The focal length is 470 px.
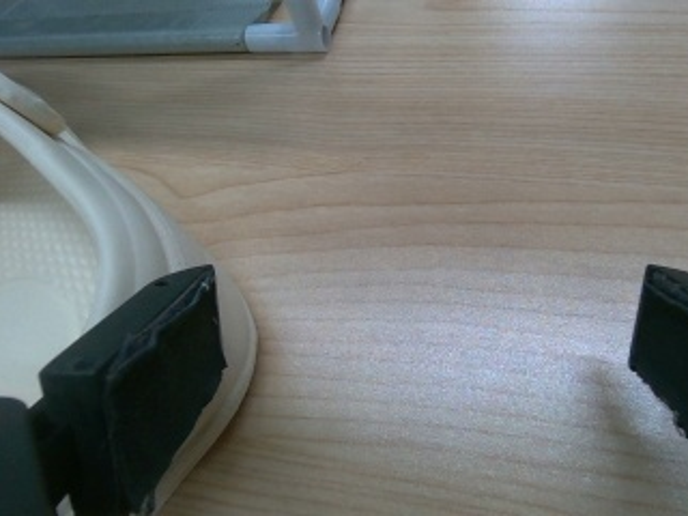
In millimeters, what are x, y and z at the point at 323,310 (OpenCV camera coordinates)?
(-6, 16, 140)

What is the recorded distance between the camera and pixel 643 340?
8.4cm

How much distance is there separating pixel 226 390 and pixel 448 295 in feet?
0.211

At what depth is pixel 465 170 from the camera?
0.497 feet

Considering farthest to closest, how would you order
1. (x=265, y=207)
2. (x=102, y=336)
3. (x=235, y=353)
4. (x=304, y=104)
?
(x=304, y=104)
(x=265, y=207)
(x=235, y=353)
(x=102, y=336)

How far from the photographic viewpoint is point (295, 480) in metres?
0.119

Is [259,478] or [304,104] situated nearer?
[259,478]

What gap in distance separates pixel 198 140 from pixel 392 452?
0.138 metres

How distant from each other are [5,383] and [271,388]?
6.2cm

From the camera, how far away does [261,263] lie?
0.503ft

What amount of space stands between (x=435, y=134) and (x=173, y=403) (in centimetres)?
12.5

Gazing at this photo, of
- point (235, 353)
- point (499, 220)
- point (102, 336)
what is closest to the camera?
point (102, 336)

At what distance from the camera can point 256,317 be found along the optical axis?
0.144 meters

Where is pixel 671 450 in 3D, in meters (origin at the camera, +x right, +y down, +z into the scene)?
(0.075, 0.044, 0.100)

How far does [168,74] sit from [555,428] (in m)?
0.209

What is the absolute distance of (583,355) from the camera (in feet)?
0.376

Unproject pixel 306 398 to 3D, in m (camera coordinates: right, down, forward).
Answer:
(-0.010, 0.038, 0.128)

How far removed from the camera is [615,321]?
0.383 ft

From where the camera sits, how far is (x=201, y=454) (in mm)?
121

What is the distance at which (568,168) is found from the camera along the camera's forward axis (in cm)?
14.2

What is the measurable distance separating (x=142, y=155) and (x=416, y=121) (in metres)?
0.109

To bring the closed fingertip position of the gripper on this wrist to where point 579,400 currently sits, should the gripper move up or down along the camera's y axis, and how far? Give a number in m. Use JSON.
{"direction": "down", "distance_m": 0.029}

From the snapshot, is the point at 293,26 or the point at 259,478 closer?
the point at 259,478

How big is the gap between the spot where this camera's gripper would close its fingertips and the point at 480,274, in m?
0.030

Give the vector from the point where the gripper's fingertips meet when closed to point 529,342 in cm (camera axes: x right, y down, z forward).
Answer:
(3.1, 1.6, 0.9)

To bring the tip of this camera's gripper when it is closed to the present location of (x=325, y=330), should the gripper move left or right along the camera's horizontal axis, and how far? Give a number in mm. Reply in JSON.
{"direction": "left", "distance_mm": 24}

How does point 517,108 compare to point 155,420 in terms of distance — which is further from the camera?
point 517,108
